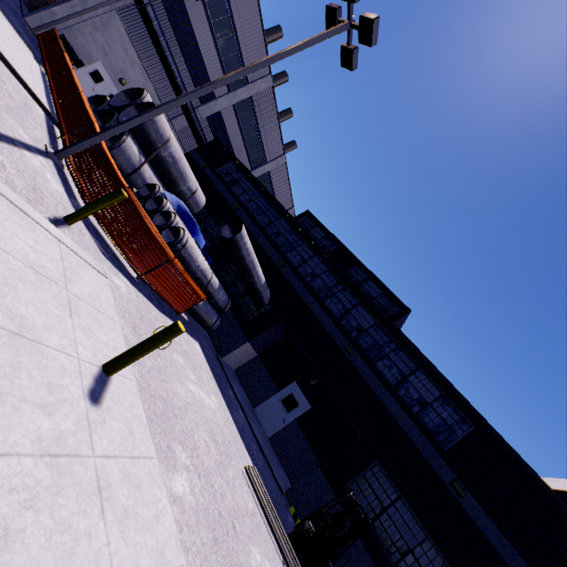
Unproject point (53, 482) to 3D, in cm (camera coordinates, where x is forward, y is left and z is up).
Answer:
(241, 195, -169)

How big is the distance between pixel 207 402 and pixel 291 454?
6921 millimetres

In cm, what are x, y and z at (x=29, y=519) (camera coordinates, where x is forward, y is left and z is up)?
(208, 186, -173)

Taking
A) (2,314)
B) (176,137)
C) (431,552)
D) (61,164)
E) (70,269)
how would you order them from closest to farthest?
(2,314) < (70,269) < (61,164) < (431,552) < (176,137)

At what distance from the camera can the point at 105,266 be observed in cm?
674

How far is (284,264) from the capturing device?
1599cm

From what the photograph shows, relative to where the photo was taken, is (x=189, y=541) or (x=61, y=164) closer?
(x=189, y=541)

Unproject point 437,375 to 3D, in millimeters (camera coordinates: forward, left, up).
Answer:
(11789, -6392, -3813)

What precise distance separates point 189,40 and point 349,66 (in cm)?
1786

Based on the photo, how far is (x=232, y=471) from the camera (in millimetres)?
6895

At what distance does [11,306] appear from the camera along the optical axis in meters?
3.07

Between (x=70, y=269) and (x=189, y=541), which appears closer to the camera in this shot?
(x=189, y=541)

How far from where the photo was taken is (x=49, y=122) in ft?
30.1

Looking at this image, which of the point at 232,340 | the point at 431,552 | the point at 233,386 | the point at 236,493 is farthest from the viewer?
the point at 232,340

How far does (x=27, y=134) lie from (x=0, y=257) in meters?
5.59

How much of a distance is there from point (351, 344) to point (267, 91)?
25332 millimetres

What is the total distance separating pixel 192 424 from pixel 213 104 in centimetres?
2675

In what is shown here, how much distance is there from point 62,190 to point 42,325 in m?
5.11

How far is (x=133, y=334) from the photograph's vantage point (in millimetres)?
6012

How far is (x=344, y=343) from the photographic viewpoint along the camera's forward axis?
13180 mm

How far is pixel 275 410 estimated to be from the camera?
14008 millimetres

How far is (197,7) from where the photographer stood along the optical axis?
793 inches

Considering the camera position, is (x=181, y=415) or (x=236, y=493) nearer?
(x=181, y=415)
